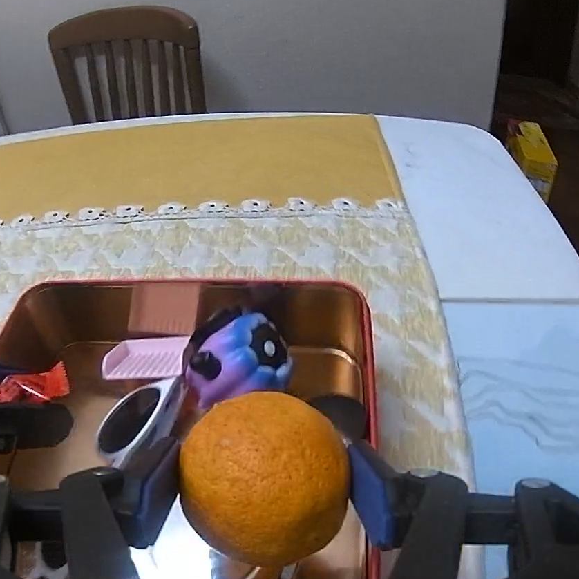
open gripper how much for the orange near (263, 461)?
It measures about 4.2 cm.

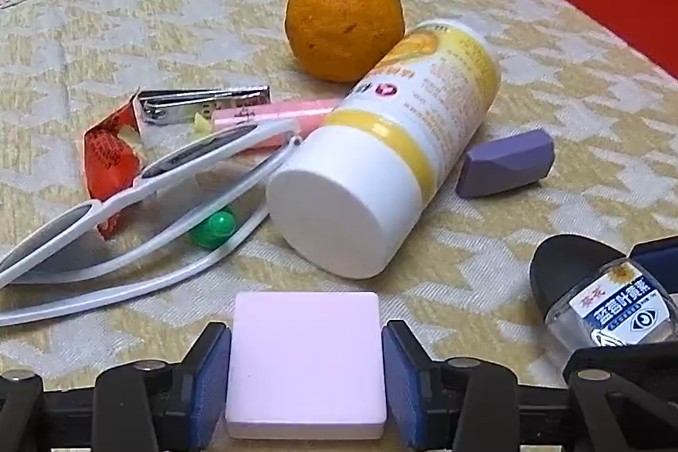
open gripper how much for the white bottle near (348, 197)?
It measures about 4.1 cm.

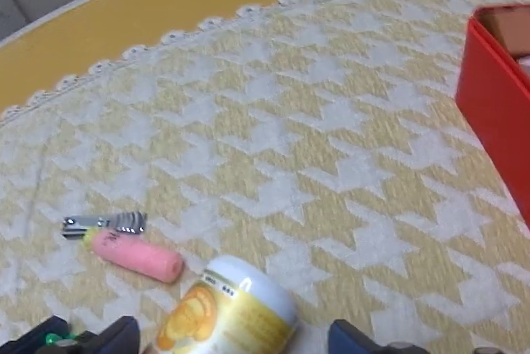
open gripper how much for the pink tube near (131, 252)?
It measures about 1.8 cm.

